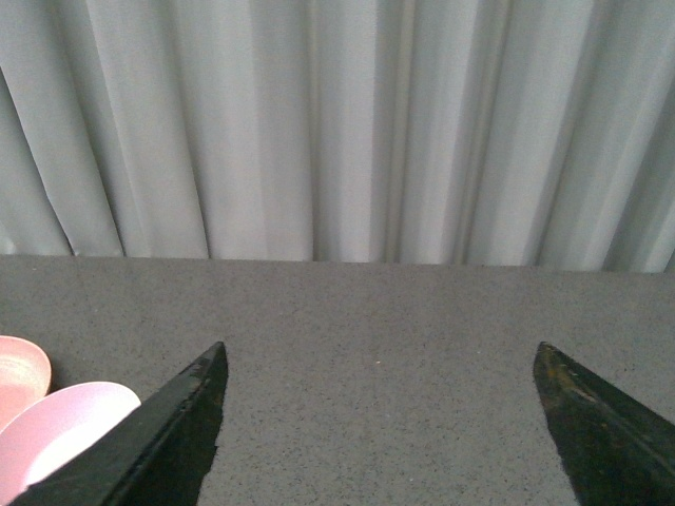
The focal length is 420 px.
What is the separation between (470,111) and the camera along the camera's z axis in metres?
0.592

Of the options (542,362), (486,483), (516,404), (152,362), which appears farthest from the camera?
(152,362)

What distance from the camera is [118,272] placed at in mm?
663

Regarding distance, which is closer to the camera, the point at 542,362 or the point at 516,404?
the point at 542,362

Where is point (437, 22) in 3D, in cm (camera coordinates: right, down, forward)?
(12.9, -30.8, 54.4)

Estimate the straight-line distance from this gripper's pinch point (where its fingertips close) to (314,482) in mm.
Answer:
327

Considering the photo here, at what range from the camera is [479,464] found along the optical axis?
15.32 inches

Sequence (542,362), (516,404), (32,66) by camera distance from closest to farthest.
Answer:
1. (542,362)
2. (516,404)
3. (32,66)

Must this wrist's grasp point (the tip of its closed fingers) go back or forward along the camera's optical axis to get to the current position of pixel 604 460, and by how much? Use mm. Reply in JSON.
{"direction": "back", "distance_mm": 23}

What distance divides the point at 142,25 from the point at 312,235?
0.369 metres

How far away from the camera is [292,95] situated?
57.3 centimetres

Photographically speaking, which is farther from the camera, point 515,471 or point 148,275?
point 148,275

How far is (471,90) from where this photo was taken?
575 mm

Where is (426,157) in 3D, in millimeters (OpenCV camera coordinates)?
(134, -153, 637)

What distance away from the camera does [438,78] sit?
578 mm

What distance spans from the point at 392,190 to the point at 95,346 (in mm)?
474

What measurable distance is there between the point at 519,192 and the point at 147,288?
58.8cm

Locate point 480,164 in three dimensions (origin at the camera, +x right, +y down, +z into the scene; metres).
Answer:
(0.225, -0.147, 0.662)

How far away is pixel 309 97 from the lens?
58.9 centimetres

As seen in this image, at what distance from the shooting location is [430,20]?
54.6 centimetres

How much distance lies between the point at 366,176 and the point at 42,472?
513 millimetres

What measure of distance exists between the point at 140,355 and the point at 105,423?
11.1 centimetres

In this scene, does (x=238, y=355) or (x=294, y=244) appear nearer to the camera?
(x=238, y=355)

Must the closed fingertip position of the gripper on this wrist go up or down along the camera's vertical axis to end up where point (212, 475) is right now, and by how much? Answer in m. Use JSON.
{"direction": "down", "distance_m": 0.175}

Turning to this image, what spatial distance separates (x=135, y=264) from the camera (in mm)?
685

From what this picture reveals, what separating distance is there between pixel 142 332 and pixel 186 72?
13.88 inches

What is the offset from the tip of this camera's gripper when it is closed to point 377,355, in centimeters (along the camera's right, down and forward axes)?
(3.9, 9.6, 40.8)
